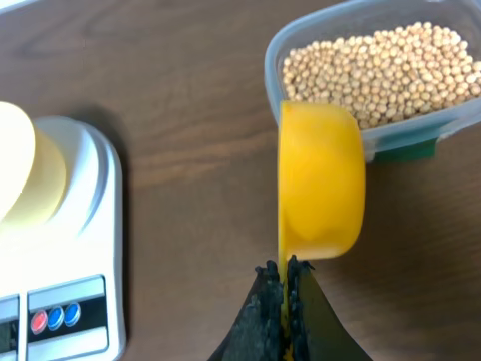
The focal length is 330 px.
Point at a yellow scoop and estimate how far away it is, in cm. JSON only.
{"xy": [322, 163], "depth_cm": 10.8}
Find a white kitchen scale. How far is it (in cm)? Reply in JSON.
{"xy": [41, 272], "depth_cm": 25.8}
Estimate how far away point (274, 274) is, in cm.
9.2
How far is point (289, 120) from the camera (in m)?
0.115
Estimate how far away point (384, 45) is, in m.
0.249
